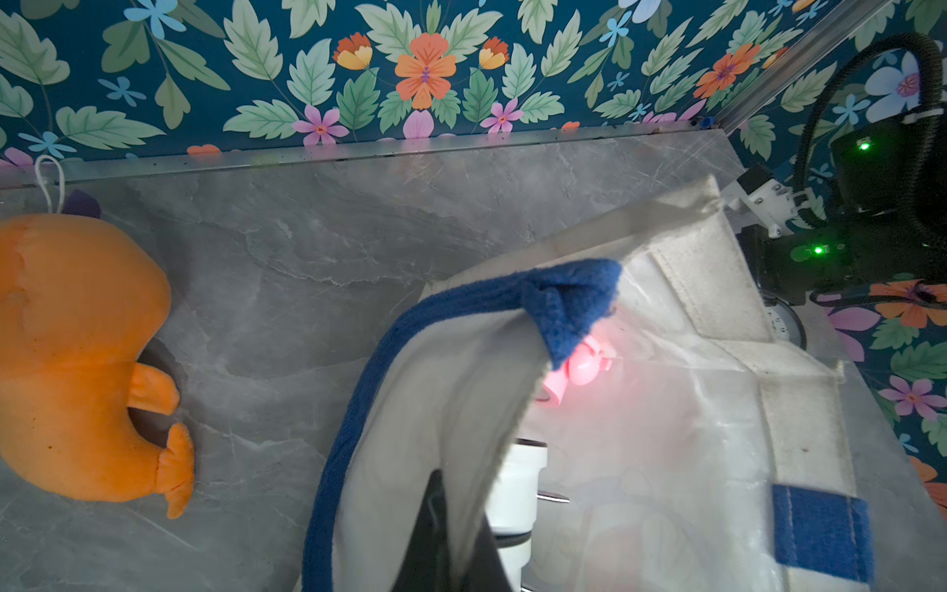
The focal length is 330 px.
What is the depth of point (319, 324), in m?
0.333
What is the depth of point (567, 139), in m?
0.504
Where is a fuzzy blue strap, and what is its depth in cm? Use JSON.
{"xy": [567, 294], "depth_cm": 8.9}
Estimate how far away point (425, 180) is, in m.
0.419
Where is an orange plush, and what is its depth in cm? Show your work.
Pixel: (84, 288)
Endpoints: (96, 219), (96, 500)
Size in pixels = 500 - 219 = 281 px
True size ≈ 19.4 cm
Depth = focal length × true size / size in pixels = 330 × 19.4 / 281 = 22.8 cm
